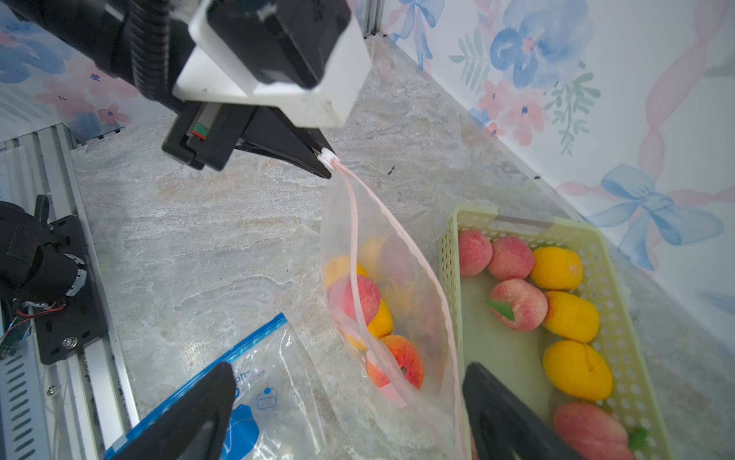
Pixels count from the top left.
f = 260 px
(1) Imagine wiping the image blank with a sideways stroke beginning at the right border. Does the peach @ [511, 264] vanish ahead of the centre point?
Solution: yes
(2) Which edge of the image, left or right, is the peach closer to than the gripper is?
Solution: right
